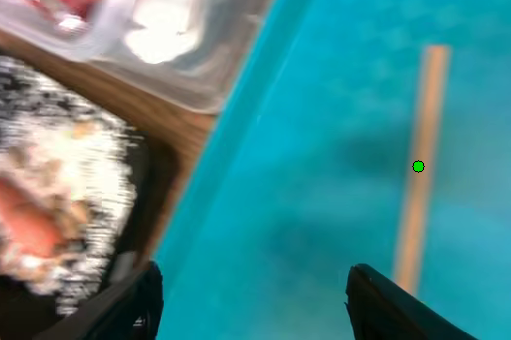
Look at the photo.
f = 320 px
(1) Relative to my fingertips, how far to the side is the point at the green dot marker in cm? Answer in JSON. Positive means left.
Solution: {"left_cm": -8.3}
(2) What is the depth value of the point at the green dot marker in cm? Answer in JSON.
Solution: {"result_cm": 15.9}
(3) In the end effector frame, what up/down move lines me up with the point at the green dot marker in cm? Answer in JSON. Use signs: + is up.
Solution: {"up_cm": 0.4}
